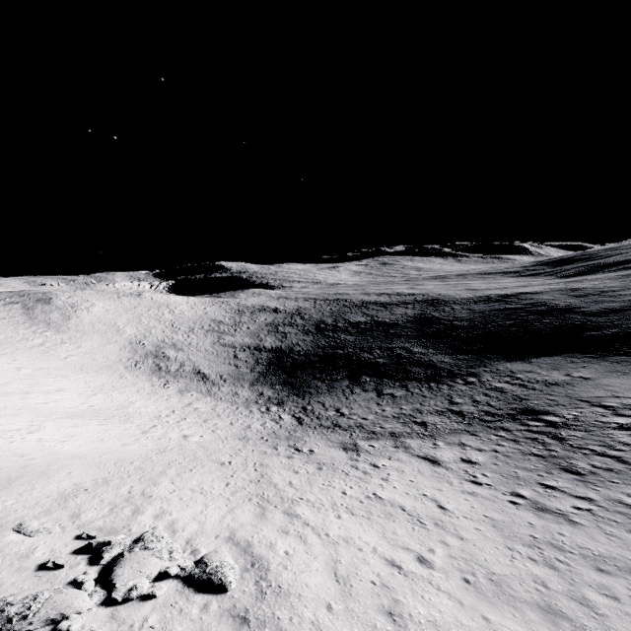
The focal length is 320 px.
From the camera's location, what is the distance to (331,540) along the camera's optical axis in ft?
38.1

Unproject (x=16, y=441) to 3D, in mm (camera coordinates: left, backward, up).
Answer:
(17798, -18766, -7477)

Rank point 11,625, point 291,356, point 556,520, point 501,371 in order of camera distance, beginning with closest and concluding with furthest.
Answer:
point 11,625 → point 556,520 → point 501,371 → point 291,356

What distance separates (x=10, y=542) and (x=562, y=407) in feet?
105

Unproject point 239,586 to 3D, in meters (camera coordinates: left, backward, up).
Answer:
(2.20, -9.09, -7.80)

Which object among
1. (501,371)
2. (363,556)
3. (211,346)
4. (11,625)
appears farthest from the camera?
(211,346)

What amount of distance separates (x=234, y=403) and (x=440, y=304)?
5586cm

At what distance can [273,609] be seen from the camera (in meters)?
8.23

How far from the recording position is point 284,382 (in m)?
47.2

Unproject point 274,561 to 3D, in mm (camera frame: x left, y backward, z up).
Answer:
(1343, -10359, -8077)

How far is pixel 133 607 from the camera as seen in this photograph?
816 cm

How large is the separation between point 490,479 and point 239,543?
12469 millimetres

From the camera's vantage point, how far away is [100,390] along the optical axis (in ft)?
122

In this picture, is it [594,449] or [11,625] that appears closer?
[11,625]

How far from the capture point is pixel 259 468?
2042 cm

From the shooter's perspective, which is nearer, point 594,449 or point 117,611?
point 117,611

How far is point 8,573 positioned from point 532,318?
6019 centimetres

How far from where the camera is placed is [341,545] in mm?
11281

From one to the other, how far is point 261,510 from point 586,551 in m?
11.9

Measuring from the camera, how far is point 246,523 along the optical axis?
13047 millimetres

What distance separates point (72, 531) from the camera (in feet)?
38.1

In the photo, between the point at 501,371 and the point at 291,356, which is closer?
the point at 501,371

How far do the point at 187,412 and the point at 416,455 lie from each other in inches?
990
